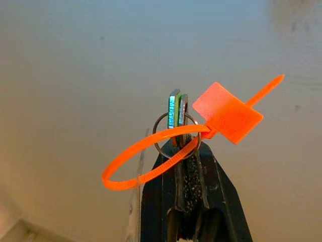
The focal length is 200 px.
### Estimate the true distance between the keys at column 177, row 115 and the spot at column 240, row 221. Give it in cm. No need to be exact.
4 cm or so.

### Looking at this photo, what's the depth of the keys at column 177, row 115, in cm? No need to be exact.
Around 9 cm.

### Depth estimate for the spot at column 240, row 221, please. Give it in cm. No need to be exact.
It's roughly 6 cm from the lens.

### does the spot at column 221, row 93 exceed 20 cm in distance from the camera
no

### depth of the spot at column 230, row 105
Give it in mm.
Depth: 84 mm.

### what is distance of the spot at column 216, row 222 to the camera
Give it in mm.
The spot at column 216, row 222 sits about 66 mm away.

